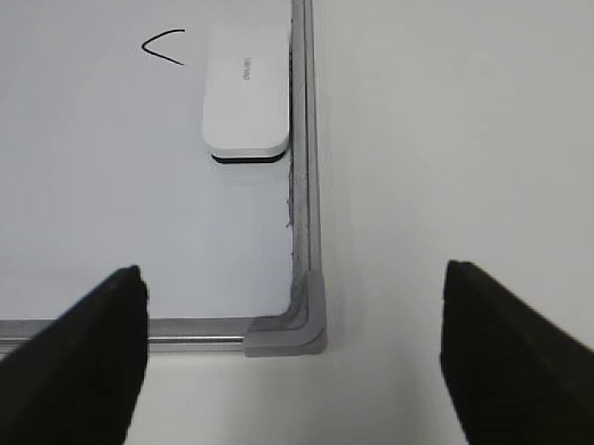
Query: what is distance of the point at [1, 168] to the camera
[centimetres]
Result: 40.6 centimetres
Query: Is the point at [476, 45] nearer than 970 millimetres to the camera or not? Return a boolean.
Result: True
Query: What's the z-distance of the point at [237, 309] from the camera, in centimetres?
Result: 34.8 centimetres
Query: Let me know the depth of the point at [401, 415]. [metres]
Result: 0.324 metres
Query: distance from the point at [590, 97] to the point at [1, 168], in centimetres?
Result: 45.0 centimetres
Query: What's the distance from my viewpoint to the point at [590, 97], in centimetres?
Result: 44.2 centimetres
